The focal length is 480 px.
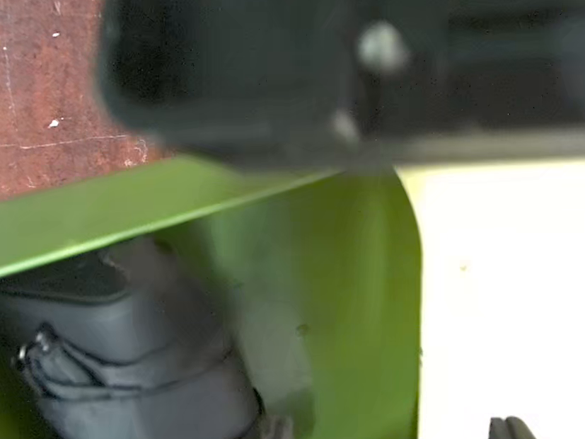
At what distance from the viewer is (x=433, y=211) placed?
119mm

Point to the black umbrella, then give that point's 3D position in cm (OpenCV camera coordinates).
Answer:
[136,396], at (-3.8, 4.2, 14.0)

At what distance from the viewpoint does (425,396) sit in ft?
0.496

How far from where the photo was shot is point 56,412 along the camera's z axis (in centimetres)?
13.9

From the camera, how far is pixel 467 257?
13.1cm

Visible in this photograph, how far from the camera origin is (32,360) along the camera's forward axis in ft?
0.441

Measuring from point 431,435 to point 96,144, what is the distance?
233 millimetres

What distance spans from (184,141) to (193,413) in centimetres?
12.8

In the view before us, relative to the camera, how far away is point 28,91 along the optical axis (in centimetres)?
27.2

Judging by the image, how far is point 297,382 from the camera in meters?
0.227

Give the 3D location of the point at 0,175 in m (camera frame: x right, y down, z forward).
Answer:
(-0.148, -0.024, 0.285)

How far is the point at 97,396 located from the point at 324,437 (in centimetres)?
14.4

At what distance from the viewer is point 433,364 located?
14.5 centimetres

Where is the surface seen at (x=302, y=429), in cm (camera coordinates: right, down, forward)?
(0.8, 9.2, 24.3)
